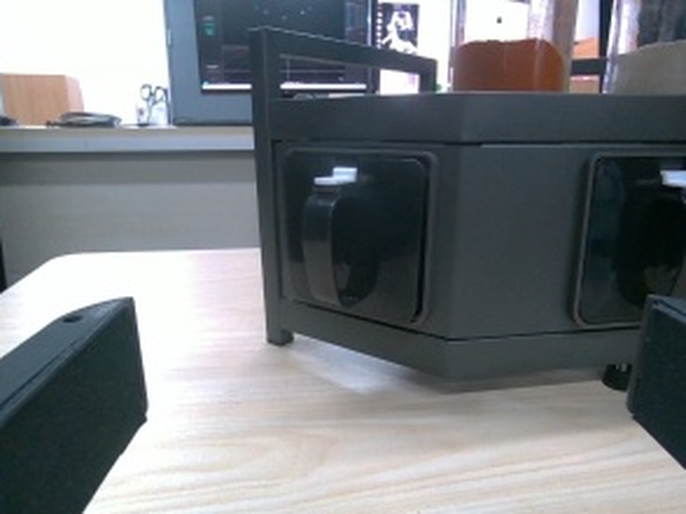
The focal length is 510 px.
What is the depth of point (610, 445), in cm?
19.8
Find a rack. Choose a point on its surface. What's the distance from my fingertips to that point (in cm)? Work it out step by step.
Where the fingertips would meet: at (382, 310), depth ≈ 11.2 cm
Rack: at (519, 220), depth ≈ 20.8 cm
Forward = object depth - fingertip depth = 20.8 - 11.2 = 9.6 cm
Right of the fingertips ≈ 6.6 cm
Down from the fingertips ≈ -3.1 cm
Straight-line distance = √(forward² + right² + down²) = √(9.6² + 6.6² + (-3.1)²) = 12.1 cm
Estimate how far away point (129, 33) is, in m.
3.55
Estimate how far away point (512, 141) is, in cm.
20.0
